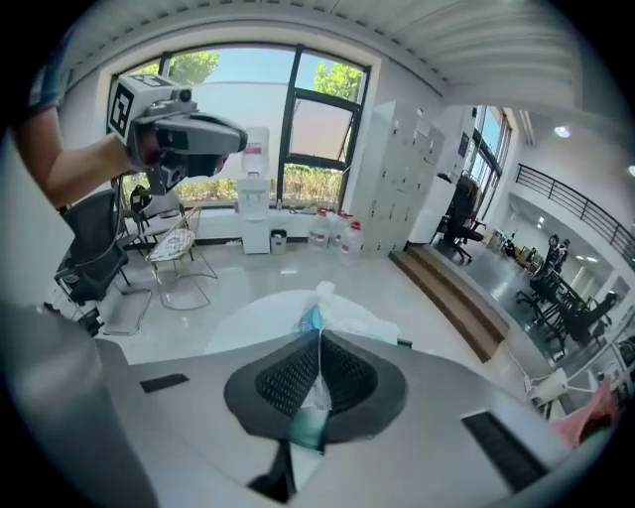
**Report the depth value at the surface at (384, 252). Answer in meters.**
2.81m.

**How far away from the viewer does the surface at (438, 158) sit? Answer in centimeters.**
188cm.

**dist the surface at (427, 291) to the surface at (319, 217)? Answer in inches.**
84in.

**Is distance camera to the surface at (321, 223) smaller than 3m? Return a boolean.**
True

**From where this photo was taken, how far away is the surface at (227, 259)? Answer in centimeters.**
215cm.

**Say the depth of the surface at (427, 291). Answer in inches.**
83in.

